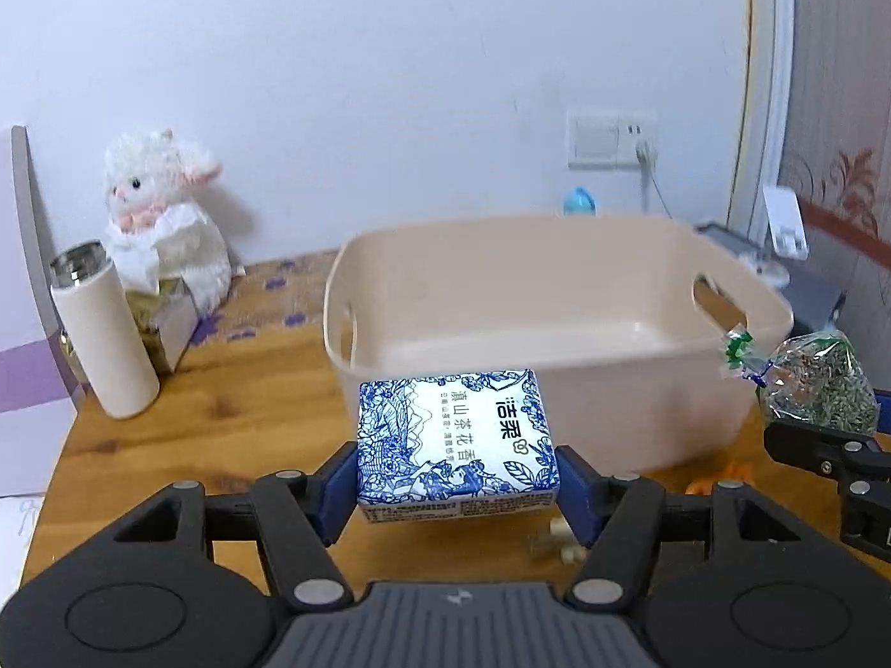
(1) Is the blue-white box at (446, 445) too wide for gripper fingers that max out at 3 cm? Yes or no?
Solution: yes
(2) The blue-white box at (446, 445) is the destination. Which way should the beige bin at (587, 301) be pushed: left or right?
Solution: left
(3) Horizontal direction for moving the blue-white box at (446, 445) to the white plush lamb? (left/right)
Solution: left
